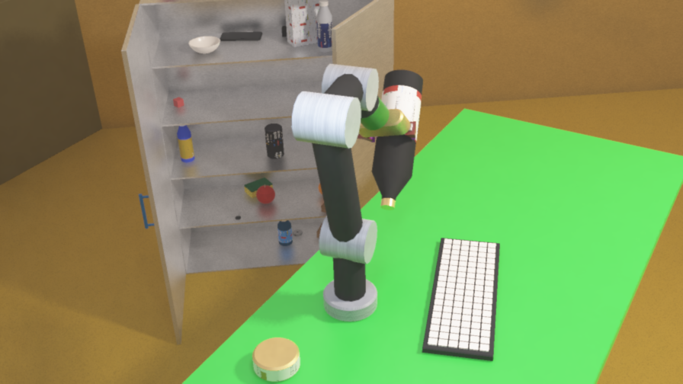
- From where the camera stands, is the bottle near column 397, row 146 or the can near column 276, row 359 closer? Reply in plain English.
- The can is in front.
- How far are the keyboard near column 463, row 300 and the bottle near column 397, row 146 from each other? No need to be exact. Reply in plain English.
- Straight line: 0.4 m.
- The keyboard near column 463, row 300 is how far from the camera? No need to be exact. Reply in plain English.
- The depth is 1.5 m.
